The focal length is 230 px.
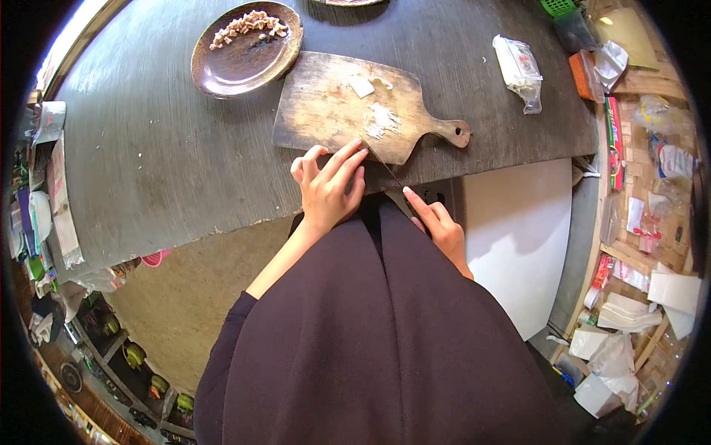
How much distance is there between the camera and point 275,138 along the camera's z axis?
30.9 centimetres

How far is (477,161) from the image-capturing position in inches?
15.10

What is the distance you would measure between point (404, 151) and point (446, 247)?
158 millimetres

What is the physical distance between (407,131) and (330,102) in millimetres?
128

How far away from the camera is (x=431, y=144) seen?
1.190ft

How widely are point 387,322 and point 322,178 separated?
20.2cm

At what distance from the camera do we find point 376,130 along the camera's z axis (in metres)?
0.33

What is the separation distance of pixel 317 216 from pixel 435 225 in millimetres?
168

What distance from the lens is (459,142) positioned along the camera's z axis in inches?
13.89

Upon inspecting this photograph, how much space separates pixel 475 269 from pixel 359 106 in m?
0.51

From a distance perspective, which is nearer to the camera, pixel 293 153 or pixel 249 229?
pixel 293 153

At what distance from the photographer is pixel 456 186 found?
531 mm

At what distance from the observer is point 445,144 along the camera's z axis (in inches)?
14.35

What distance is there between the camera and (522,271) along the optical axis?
59.5cm

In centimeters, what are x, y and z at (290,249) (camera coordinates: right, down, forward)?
(-10.8, 4.5, 34.5)

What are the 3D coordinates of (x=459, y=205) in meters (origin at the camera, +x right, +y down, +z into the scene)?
(0.250, -0.035, 0.536)

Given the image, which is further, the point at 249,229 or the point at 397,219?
the point at 249,229

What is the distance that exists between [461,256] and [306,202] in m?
0.25

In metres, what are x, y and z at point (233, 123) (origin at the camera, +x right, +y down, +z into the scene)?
(-0.203, -0.156, 0.305)

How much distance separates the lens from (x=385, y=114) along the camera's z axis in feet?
1.07
